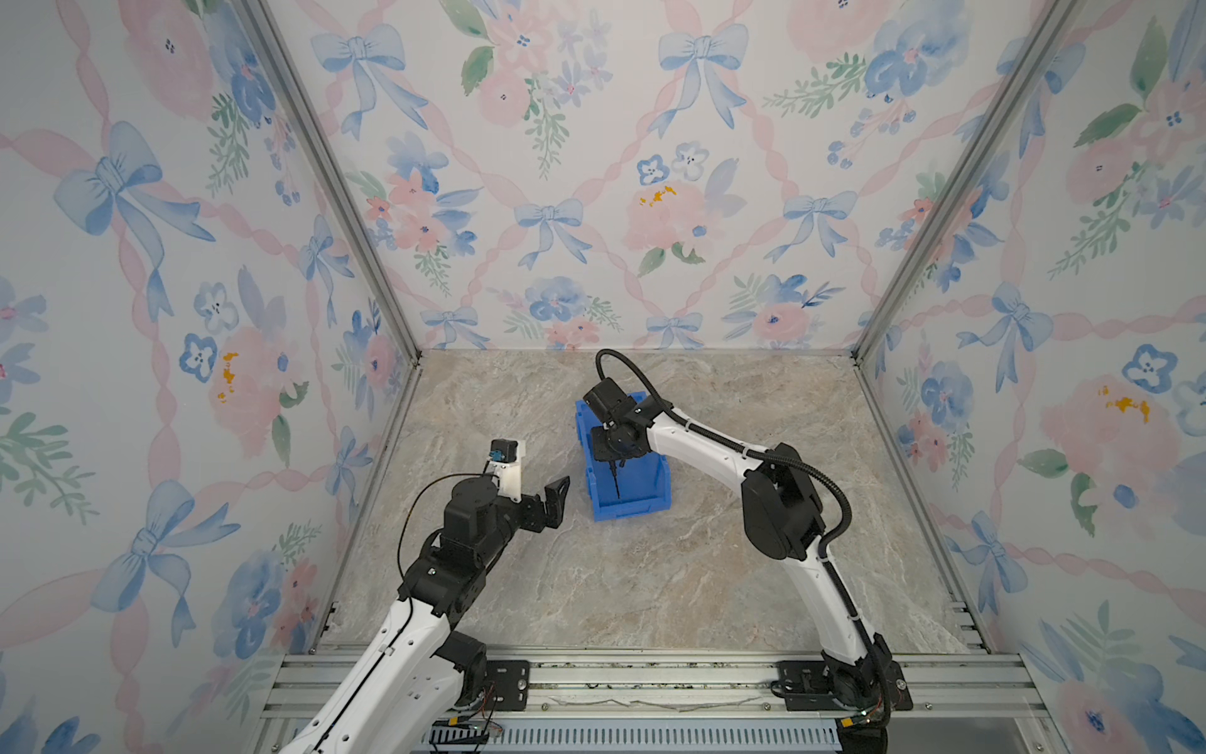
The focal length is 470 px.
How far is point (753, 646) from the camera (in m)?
0.799
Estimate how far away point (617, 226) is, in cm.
99.9
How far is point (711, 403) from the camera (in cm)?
112.9
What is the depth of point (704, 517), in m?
0.943
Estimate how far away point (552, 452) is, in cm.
104.0
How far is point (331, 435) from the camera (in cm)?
91.7
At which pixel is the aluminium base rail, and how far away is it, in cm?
(564, 685), 76.9 cm
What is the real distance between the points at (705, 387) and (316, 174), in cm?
91.3
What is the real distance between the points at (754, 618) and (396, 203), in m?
1.045
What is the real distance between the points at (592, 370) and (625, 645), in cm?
63.8
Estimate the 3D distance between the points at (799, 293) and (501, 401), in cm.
76.1
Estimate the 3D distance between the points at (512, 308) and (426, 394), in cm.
29.9
